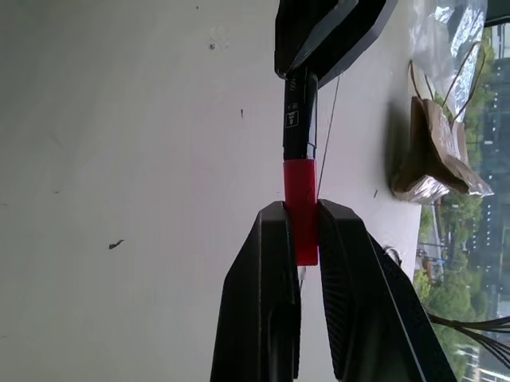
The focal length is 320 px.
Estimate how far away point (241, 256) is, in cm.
7.2
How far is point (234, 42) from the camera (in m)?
0.20
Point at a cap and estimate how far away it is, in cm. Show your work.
Location: (300, 208)
Opposite edges: (299, 159), (302, 265)
Span in pixels = √((302 - 299)² + (265 - 159)²) = 106 px
Real span ≈ 3.2 cm
Depth = focal length · real span / span in pixels = 320 · 3.2 / 106 = 9.7 cm
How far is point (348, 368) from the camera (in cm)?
6.6
